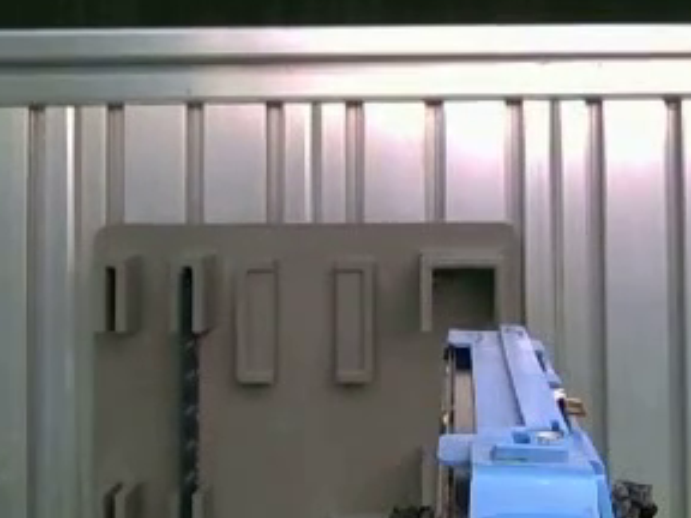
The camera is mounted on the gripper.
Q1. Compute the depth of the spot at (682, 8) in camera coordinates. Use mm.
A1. Roughly 1212mm.

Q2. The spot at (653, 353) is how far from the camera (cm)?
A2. 46.2cm or so.

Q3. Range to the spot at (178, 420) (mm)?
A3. It's about 465mm away.

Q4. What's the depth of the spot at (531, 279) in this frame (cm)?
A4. About 46.6cm from the camera.

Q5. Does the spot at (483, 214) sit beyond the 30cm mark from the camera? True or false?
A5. true

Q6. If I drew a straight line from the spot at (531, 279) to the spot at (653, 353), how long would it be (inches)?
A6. About 2.8in, straight-line.

